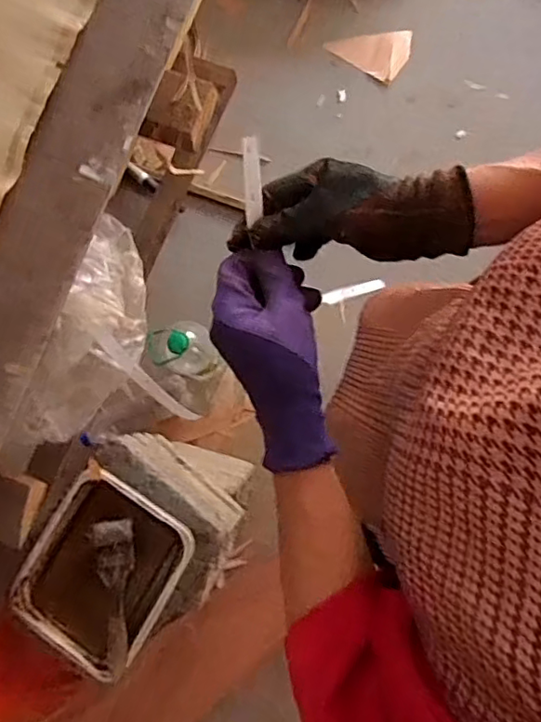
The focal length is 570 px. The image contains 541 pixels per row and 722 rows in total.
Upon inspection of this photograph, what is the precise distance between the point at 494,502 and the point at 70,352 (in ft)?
1.374

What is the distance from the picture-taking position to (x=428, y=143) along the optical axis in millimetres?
1374

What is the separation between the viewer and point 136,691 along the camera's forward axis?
1256 millimetres

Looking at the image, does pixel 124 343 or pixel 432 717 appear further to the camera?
pixel 124 343

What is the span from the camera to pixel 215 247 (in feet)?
4.909

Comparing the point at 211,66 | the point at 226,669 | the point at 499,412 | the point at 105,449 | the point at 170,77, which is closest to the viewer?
the point at 499,412

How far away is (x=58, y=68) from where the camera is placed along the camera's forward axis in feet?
1.553

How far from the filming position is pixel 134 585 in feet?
2.222

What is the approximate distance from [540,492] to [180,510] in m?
0.584

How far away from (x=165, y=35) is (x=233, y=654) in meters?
1.199

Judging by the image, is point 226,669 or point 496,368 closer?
point 496,368

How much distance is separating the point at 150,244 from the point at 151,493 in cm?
30.9

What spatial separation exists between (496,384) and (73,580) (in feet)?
2.056

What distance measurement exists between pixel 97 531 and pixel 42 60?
19.93 inches

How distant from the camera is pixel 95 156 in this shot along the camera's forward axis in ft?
1.560

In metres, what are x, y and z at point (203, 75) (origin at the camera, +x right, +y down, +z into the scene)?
(-0.084, -0.363, 0.670)

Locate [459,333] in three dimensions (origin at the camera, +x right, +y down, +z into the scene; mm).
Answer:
(94, -17, 284)

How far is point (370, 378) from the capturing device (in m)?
0.619

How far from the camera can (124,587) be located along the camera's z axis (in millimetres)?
675

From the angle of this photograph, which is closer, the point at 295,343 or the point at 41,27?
the point at 295,343

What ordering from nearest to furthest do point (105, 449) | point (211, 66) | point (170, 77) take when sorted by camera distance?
point (170, 77)
point (211, 66)
point (105, 449)

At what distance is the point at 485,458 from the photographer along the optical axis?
22.9 centimetres

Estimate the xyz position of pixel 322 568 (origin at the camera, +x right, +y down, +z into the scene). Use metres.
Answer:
(0.029, 0.110, 0.336)
